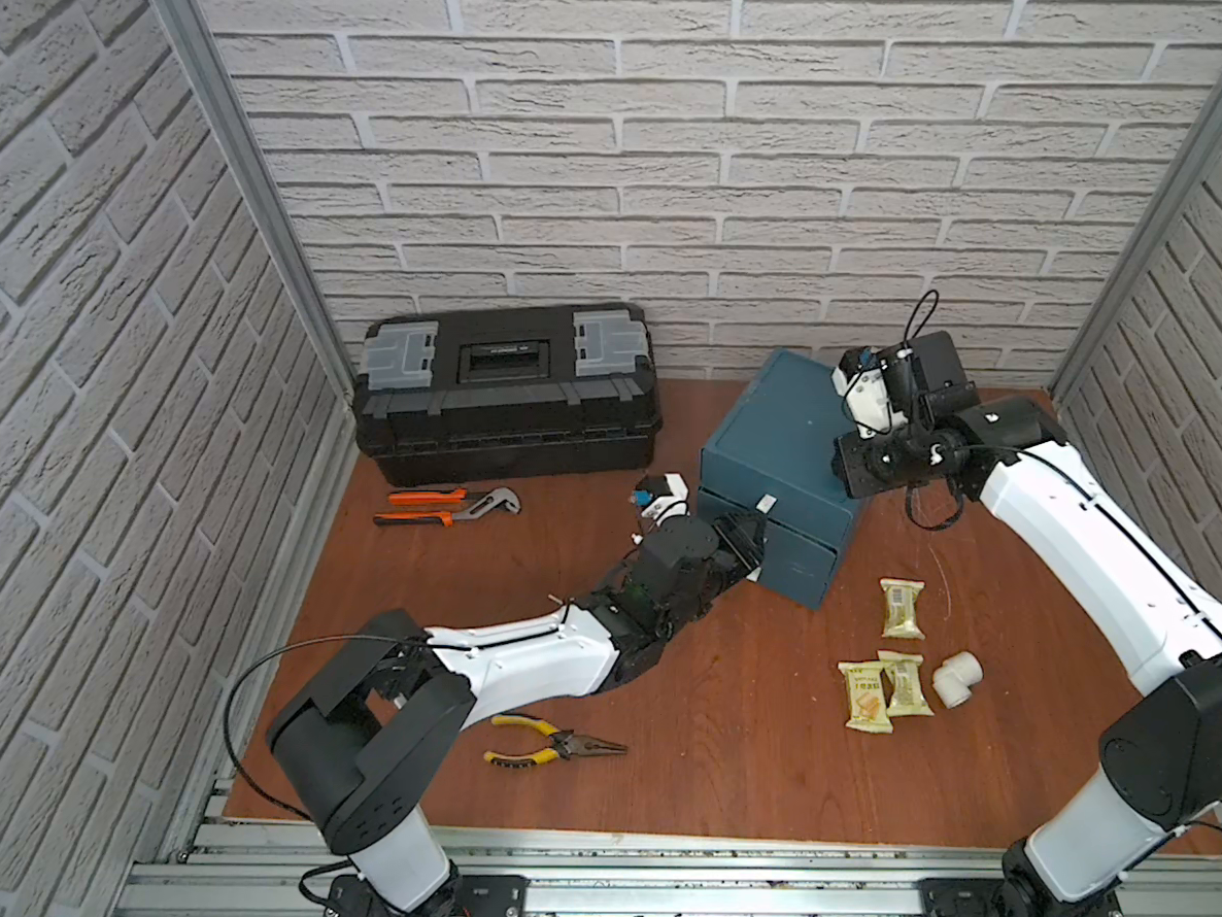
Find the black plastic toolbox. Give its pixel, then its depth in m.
(534, 392), 0.988 m
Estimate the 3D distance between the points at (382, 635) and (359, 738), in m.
0.07
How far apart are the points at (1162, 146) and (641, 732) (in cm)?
97.9
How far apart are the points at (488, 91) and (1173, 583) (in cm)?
86.3
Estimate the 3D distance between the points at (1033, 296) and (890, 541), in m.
0.45
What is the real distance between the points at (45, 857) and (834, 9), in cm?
114.5
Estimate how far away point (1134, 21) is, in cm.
83.5
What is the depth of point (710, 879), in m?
0.79
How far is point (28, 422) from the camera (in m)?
0.63
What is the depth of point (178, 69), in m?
0.84
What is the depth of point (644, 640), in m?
0.66
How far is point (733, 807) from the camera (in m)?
0.83
